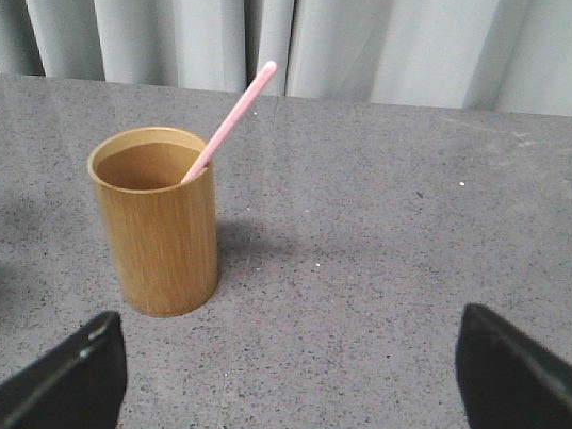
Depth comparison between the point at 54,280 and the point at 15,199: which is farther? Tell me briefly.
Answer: It's the point at 15,199.
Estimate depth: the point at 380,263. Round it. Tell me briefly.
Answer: Looks like 48 cm.
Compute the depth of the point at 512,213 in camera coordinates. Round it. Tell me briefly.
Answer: Looks like 54 cm.
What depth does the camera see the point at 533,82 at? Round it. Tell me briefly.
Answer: The point at 533,82 sits about 70 cm away.
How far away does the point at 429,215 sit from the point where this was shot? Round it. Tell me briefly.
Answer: Approximately 53 cm.
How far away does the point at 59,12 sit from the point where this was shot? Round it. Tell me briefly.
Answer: It's 67 cm away.
